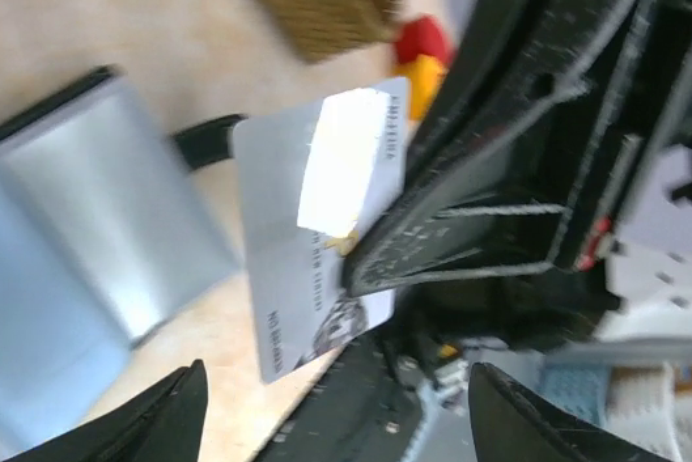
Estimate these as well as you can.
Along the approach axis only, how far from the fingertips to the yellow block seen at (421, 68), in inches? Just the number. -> 14.7
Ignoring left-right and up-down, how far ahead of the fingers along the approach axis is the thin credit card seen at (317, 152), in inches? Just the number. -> 1.7
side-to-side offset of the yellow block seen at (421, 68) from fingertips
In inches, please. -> right: 2.8
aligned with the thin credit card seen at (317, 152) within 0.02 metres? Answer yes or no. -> no
